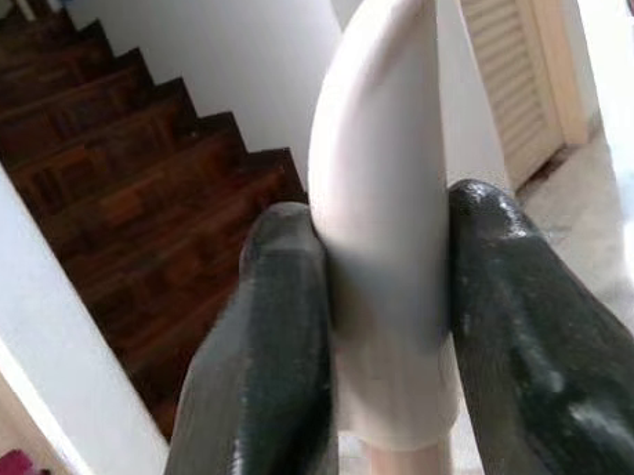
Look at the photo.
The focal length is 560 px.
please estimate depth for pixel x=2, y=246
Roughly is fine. Around 90 cm.
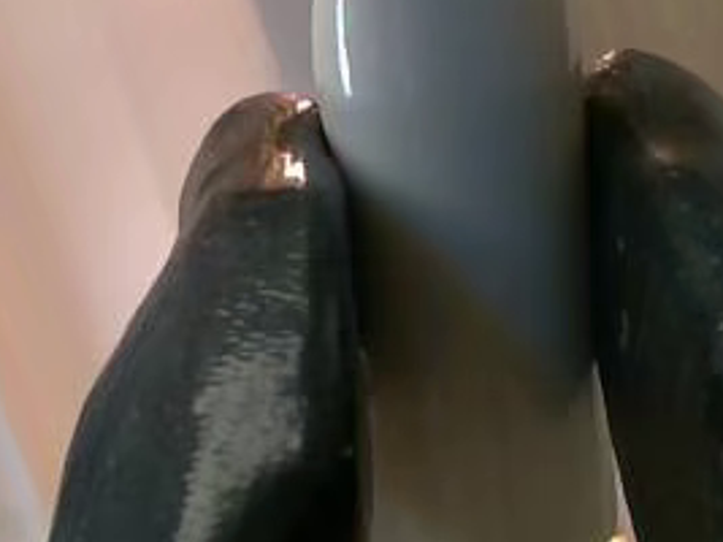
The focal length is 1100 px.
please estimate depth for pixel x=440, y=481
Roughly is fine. Around 9 cm.
